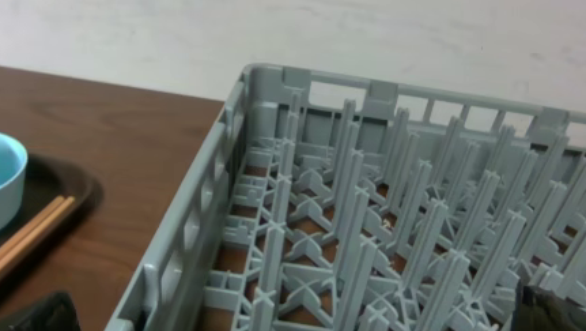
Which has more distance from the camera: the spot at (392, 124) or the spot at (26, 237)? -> spot at (392, 124)
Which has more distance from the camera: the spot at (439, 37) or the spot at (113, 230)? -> spot at (439, 37)
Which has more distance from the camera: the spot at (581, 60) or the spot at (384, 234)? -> spot at (581, 60)
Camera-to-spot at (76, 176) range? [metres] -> 0.411
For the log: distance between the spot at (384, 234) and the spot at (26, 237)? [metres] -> 0.286
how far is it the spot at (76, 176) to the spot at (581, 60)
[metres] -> 0.590
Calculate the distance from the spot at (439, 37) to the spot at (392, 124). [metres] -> 0.151
